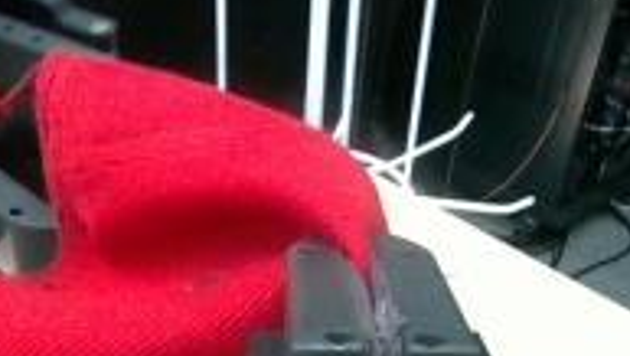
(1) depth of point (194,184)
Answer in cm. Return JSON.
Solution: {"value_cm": 11.6}
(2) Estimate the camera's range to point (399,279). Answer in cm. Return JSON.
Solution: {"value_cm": 9.4}
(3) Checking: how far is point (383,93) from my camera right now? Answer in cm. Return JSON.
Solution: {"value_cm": 185.2}
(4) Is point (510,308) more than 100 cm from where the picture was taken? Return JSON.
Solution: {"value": false}
